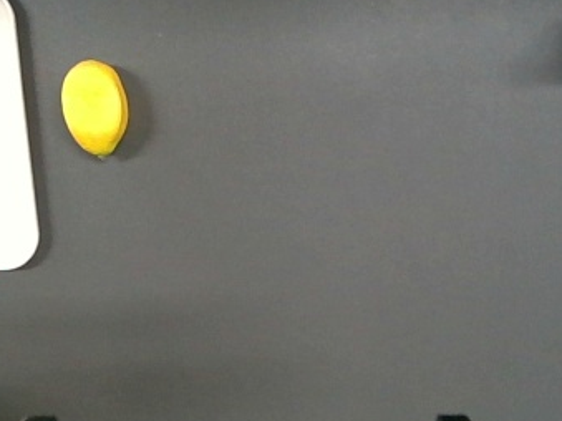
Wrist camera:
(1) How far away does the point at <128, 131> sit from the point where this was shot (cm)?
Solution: I'd estimate 60.6 centimetres.
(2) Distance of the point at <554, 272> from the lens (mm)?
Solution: Estimated at 624 millimetres.
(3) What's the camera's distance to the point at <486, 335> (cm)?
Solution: It's 63.5 centimetres away.
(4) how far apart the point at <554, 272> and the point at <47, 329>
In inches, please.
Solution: They're about 19.9 inches apart.
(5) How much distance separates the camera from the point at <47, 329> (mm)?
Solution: Roughly 636 millimetres.
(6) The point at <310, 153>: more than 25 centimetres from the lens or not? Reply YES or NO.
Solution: YES
